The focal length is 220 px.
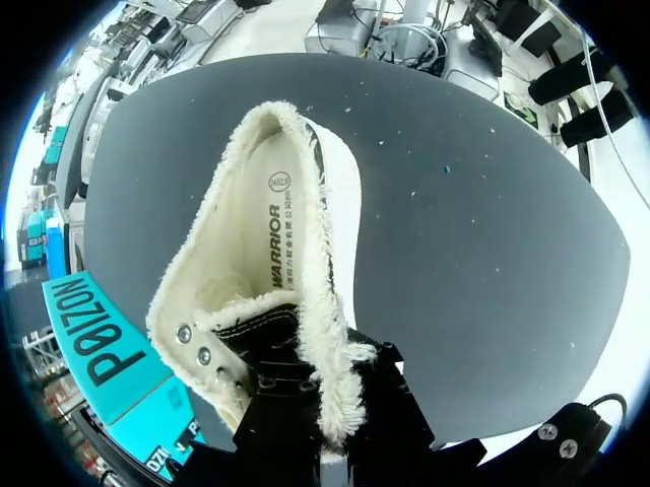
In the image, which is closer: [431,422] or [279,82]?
[279,82]

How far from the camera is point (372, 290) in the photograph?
15.3cm

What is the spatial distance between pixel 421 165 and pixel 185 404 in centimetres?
41.1

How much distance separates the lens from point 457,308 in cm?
14.5

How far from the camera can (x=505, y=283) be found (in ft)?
0.45

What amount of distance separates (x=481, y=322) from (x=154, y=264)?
337 millimetres

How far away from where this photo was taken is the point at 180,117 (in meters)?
0.16

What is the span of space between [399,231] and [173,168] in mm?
226

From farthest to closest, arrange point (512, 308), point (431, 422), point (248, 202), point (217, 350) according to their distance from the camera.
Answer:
point (431, 422)
point (512, 308)
point (248, 202)
point (217, 350)

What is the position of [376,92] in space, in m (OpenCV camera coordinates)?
(0.035, -0.124, 0.134)

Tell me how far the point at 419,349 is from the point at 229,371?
0.470 ft

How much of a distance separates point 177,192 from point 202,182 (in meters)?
0.04

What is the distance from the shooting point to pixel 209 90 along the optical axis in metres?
0.15

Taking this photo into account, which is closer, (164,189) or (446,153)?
(446,153)

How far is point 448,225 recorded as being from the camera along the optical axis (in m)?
0.14

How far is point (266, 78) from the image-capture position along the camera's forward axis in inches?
5.65

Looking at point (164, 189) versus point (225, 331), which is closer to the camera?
point (225, 331)

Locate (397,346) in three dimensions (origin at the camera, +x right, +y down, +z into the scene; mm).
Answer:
(53, 78, 156)

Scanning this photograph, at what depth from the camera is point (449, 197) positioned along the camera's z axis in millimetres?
137

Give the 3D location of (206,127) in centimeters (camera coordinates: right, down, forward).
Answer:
(-12.1, -11.9, 15.7)

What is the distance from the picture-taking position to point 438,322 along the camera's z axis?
14.9 centimetres

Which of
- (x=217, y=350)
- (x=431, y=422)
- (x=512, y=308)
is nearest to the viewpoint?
(x=217, y=350)

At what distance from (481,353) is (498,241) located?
10.3cm
